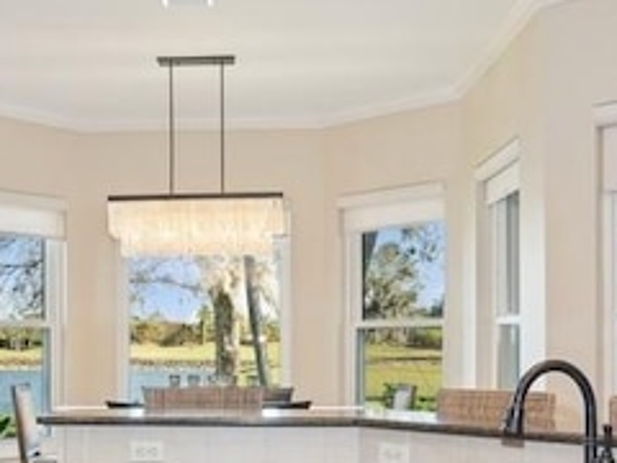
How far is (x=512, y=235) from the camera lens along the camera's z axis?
531cm

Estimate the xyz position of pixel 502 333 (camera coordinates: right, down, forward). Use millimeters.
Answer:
(1088, 588, 5331)

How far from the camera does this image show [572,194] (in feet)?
13.8

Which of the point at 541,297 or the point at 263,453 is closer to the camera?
the point at 263,453

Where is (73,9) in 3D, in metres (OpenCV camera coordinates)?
(-1.13, -1.05, 4.45)

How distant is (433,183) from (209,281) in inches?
67.5

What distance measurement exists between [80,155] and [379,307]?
236 centimetres

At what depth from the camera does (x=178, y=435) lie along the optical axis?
9.82 ft

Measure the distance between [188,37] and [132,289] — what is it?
2.26 metres

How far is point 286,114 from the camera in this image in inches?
259

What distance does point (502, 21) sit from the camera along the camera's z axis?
487 cm

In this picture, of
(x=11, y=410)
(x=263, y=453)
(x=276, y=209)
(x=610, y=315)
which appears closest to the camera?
(x=263, y=453)

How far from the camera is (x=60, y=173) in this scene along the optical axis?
21.0ft

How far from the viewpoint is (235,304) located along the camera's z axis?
6.60m

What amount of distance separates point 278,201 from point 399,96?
1562mm

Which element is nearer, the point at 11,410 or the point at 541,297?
the point at 541,297

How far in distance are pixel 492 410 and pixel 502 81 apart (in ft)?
8.62

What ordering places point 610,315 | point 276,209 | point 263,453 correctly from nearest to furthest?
point 263,453
point 610,315
point 276,209

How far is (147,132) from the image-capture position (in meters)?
6.58

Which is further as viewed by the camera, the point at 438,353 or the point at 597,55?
the point at 438,353

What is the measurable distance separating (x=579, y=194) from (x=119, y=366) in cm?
355

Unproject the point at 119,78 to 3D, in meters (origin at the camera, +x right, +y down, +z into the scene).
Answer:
(-1.13, -0.90, 5.55)

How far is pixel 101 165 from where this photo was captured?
258 inches
